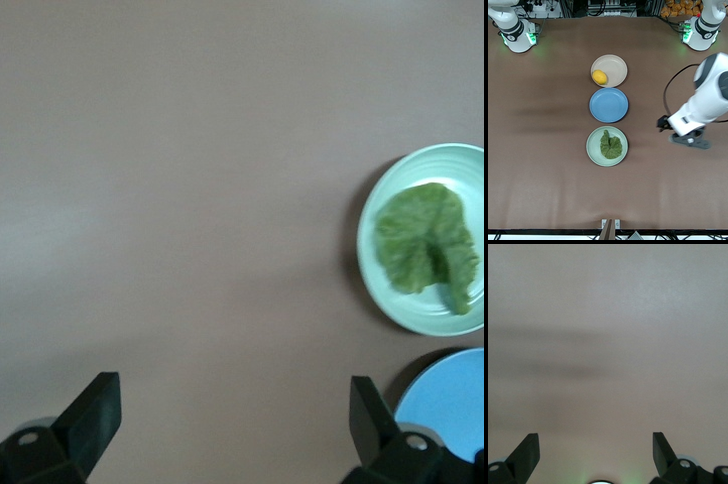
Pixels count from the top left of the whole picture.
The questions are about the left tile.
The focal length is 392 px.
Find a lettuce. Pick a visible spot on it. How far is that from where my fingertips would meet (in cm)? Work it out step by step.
Where the fingertips would meet: pixel (235, 393), depth ≈ 16.4 cm
Lettuce: pixel (426, 245), depth ≈ 40.7 cm
Ahead = object depth - fingertip depth = 40.7 - 16.4 = 24.3 cm
Right of the fingertips ≈ 18.3 cm
Down from the fingertips ≈ -6.3 cm
Straight-line distance = sqrt(ahead^2 + right^2 + down^2) = sqrt(24.3^2 + 18.3^2 + (-6.3)^2) = 31.1 cm
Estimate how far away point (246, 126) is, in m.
0.391
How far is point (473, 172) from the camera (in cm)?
41.2
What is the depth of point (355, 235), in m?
0.413
